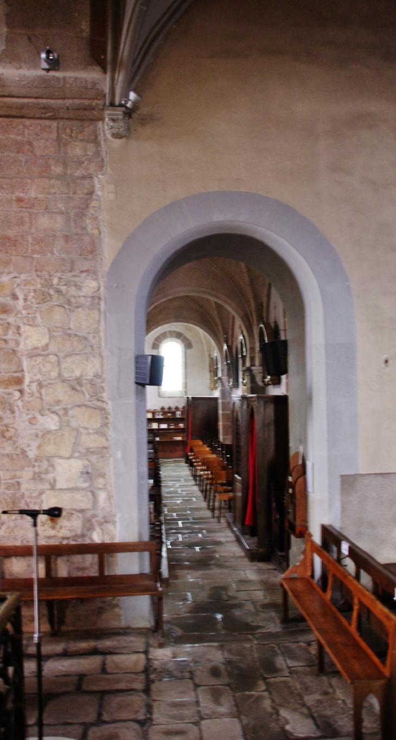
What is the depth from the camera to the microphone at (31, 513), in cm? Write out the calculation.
Edges: (2, 513), (62, 509)
Physical size across the view ≈ 34.3 cm
Size in pixels = √((62 - 2)² + (513 - 509)²) = 60 px
Focal length ≈ 580 px
Depth = focal length × physical size / size in pixels = 580 × 34.3 / 60 = 331.6 cm
